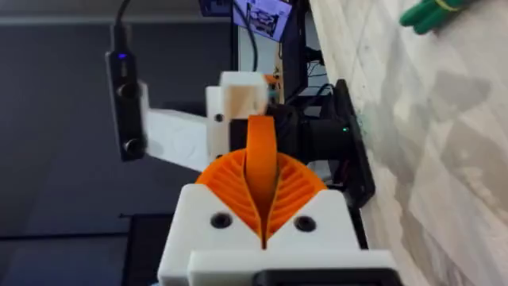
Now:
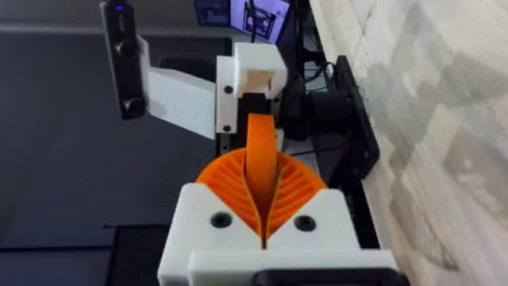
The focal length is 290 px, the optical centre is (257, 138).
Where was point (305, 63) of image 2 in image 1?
[308, 64]
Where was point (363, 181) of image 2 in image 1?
[360, 209]
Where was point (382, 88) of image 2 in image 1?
[377, 126]
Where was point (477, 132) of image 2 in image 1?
[459, 206]
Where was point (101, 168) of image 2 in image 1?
[114, 158]
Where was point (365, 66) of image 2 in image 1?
[362, 98]
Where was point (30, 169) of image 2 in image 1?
[47, 161]
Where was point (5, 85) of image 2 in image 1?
[16, 78]
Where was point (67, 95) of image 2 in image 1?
[76, 87]
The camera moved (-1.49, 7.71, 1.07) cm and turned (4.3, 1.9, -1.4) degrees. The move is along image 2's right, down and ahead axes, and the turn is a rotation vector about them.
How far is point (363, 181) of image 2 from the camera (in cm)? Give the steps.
In image 1: (360, 209)
Lens distortion: small
Corrected for the turn = (360, 209) rotated by (-4.3, -1.9, 1.4) degrees = (349, 234)
Parallax in y = 234 − 181 = 53 px
Pixels from centre = 234 − 138 = 96 px
Depth = (focal length × move down − pixels from centre × move ahead) / parallax = (290 × 7.71 − 96 × 1.07) / 53 = (2235.9 − 102.72) / 53 = 2133.18 / 53 = 40.2 cm
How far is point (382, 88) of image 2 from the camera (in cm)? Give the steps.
In image 1: (377, 126)
Lens distortion: small
Corrected for the turn = (377, 126) rotated by (-4.3, -1.9, 1.4) degrees = (366, 151)
Parallax in y = 151 − 88 = 63 px
Pixels from centre = 151 − 138 = 13 px
Depth = (focal length × move down − pixels from centre × move ahead) / parallax = (290 × 7.71 − 13 × 1.07) / 63 = (2235.9 − 13.91) / 63 = 2221.99 / 63 = 35.3 cm
